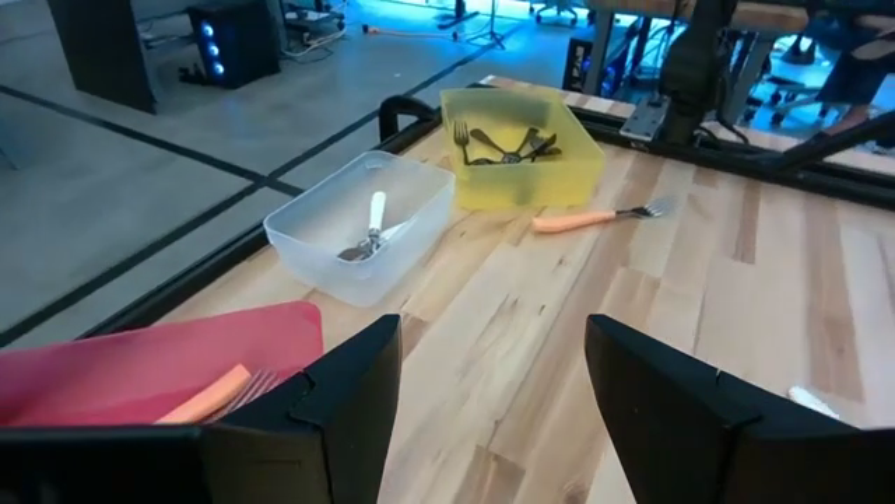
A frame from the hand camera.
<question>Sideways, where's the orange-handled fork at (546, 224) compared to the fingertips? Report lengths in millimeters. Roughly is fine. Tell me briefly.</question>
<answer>Probably 99 mm to the right.</answer>
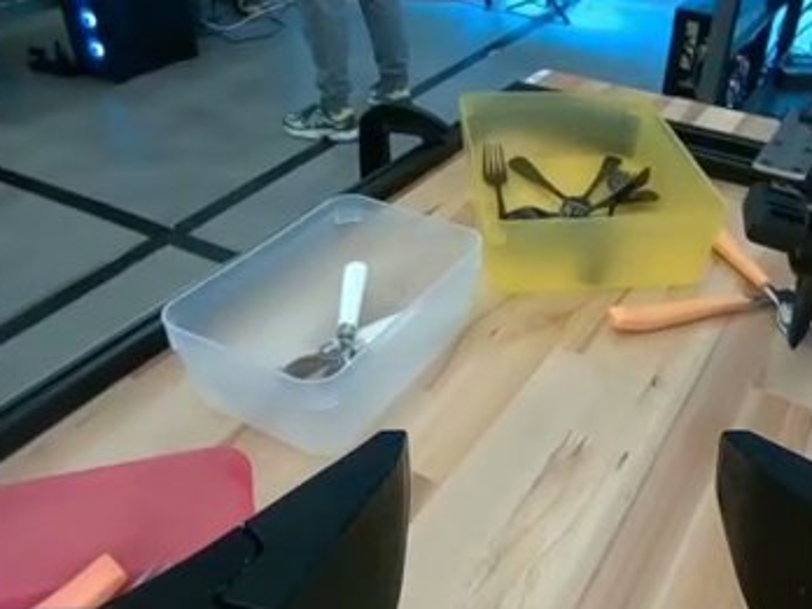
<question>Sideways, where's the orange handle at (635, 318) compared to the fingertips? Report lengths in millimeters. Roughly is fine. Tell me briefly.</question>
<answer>Probably 88 mm to the right.</answer>
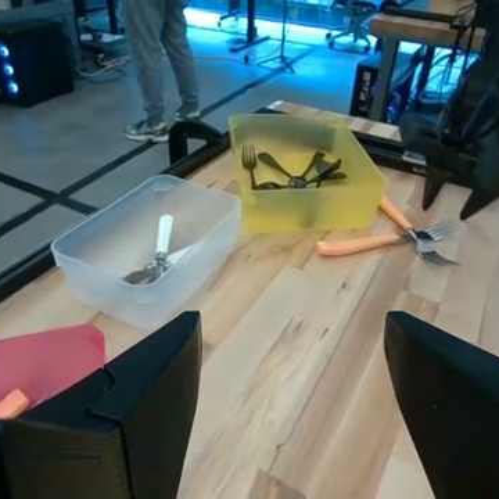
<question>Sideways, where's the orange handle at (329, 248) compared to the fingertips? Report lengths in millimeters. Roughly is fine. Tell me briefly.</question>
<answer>Probably 80 mm to the right.</answer>
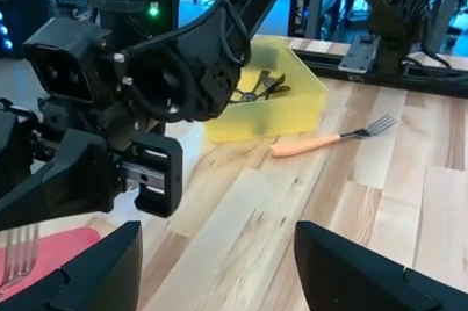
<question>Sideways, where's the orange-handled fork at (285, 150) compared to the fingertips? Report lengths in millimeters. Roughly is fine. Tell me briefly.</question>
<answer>Probably 131 mm to the right.</answer>
